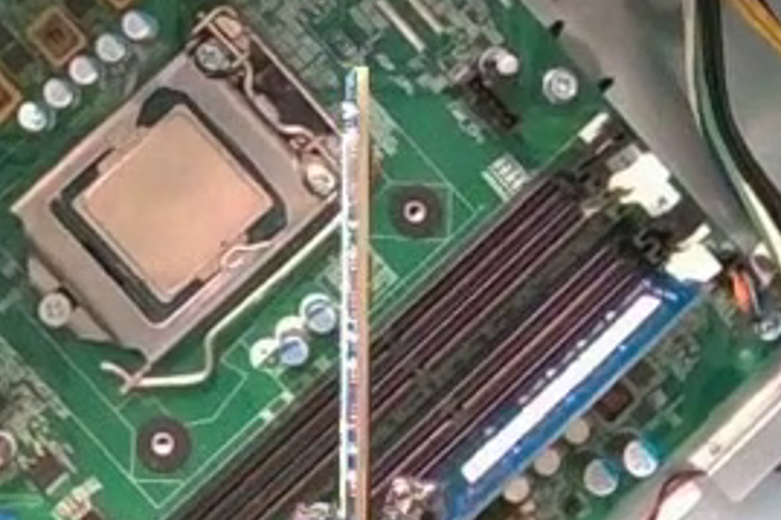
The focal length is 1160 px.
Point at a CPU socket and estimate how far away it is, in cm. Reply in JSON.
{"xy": [195, 190], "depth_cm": 24.8}
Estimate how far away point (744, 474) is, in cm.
26.6
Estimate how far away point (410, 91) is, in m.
0.258
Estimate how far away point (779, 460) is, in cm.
26.6
